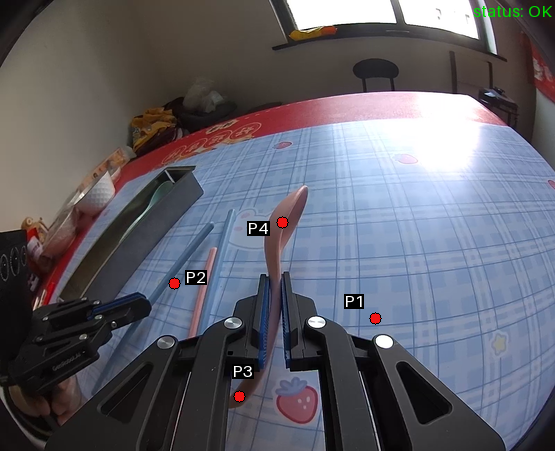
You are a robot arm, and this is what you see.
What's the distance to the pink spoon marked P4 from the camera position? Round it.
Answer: 13 centimeters.
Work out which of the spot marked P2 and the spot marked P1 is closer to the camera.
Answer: The spot marked P1.
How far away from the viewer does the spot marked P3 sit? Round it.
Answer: 9 centimeters.
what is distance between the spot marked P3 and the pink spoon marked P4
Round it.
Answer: 11 centimeters.
